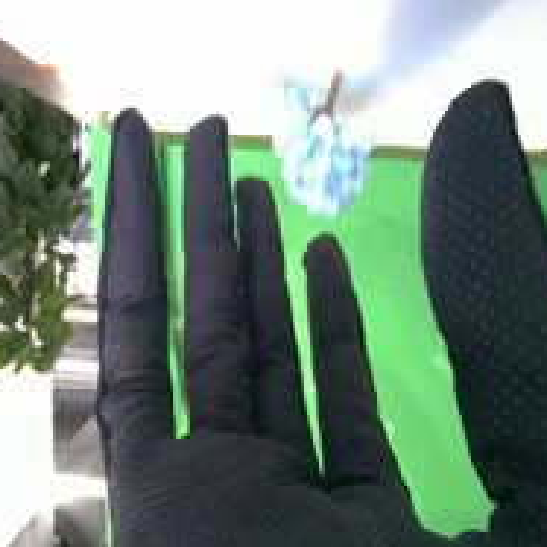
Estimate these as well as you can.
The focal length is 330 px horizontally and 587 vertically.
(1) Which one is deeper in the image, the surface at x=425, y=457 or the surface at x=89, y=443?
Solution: the surface at x=89, y=443
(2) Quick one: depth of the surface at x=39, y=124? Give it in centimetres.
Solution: 230 centimetres
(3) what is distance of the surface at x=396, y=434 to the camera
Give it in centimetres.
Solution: 118 centimetres
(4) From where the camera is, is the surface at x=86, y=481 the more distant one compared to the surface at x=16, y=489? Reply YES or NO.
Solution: YES
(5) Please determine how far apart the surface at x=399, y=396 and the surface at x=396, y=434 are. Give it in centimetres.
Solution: 8 centimetres
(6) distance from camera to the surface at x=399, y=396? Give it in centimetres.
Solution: 117 centimetres
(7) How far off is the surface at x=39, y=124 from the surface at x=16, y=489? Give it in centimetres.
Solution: 188 centimetres
